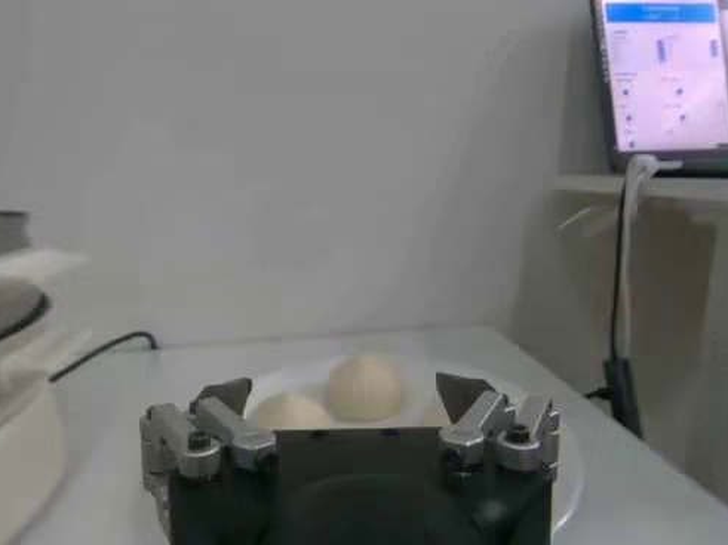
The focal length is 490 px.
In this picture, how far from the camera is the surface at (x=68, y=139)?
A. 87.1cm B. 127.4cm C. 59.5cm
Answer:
C. 59.5cm
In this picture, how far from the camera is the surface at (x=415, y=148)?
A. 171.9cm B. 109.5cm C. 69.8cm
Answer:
C. 69.8cm
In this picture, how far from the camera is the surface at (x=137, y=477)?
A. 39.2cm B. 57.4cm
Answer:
A. 39.2cm
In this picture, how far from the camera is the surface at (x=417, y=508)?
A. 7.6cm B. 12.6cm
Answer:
B. 12.6cm
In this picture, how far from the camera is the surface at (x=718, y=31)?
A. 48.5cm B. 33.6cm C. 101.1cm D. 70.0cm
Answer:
D. 70.0cm
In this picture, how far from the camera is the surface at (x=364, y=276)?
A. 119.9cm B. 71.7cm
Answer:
B. 71.7cm
